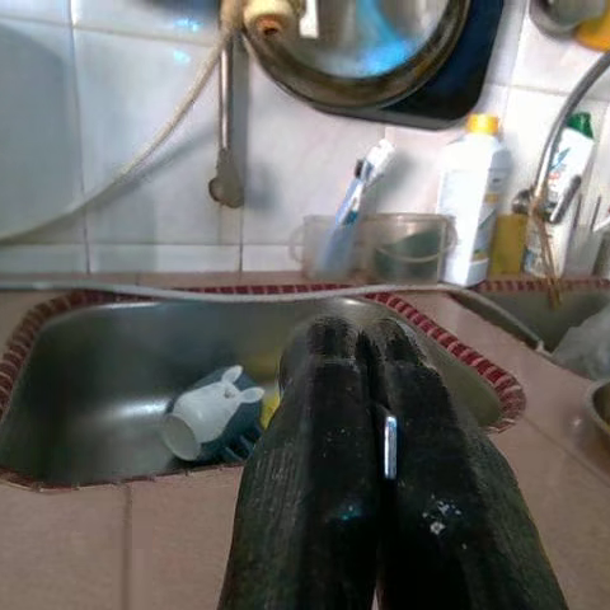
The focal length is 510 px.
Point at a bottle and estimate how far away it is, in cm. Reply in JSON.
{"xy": [477, 164], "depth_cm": 64.9}
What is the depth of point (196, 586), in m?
0.225
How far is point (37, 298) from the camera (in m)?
0.528
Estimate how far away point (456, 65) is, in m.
0.634
